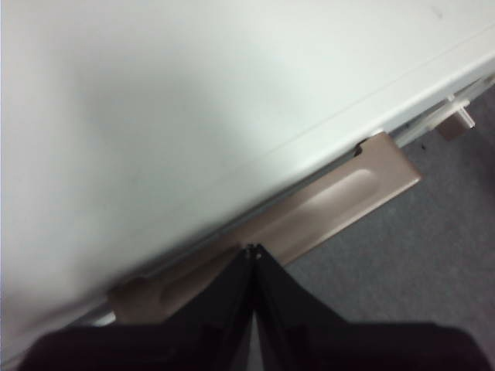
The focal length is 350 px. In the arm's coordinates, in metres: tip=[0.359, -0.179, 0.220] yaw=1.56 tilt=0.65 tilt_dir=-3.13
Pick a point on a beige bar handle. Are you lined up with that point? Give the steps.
Beige bar handle: at (309, 217)
Going straight down, the gripper lands at: (256, 271)
Error right in the image ~ 0.022 m
Error up in the image ~ 0.022 m
Image right, in the arm's axes = (cos(yaw), sin(yaw)) = (cos(1.56), sin(1.56)) = (0.011, 1.000)
Image up, in the arm's axes = (-sin(yaw), cos(yaw)) = (-1.000, 0.011)
Move = error right * image right + error up * image up = 0.022 * (0.011, 1.000) + 0.022 * (-1.000, 0.011) = (-0.022, 0.022) m
Goal = tip + move = (0.359, -0.179) + (-0.022, 0.022) = (0.337, -0.157) m
Distance to move = sqrt((-0.022)**2 + 0.022**2) = 0.031 m
Lined up (within 0.02 m)? 0.031 >= 0.02, so no
